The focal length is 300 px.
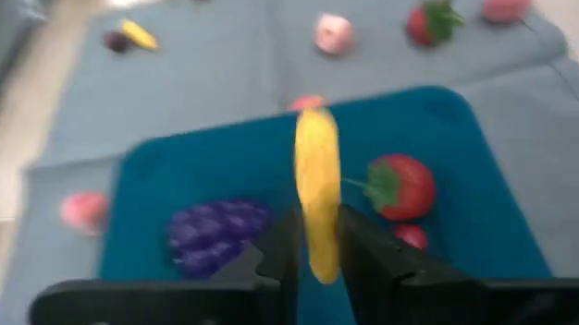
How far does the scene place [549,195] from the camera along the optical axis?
176mm

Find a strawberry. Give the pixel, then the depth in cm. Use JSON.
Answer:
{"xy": [401, 186], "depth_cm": 16.2}

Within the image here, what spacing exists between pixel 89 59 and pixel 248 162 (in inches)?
10.72

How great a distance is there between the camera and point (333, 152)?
10.7 cm

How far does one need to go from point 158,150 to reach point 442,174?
0.162 metres

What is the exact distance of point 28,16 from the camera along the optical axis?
1.329 feet

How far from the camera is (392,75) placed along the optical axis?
24.0 centimetres

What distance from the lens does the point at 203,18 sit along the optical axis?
32.8cm

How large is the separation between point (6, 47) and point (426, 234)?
1.714 feet

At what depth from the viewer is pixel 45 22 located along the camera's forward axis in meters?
0.396

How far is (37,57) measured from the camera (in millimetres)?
360

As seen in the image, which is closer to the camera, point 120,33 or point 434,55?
point 434,55

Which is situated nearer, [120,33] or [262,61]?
[262,61]

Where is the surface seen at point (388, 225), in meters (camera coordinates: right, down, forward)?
(0.061, 0.039, 0.185)

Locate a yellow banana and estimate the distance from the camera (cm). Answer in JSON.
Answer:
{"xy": [315, 204], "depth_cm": 10.2}

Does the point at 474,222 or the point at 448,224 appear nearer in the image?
the point at 474,222

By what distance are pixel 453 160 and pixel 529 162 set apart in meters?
0.071

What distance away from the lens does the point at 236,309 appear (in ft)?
0.118

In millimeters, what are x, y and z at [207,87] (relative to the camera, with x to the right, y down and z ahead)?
(-75, -69, 275)
